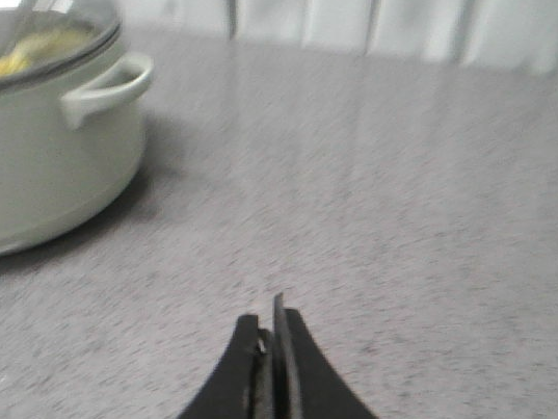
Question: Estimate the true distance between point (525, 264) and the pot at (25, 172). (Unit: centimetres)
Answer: 36.4 cm

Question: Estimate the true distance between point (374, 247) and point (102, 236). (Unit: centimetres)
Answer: 21.5 cm

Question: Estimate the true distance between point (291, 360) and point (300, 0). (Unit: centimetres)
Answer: 68.4 cm

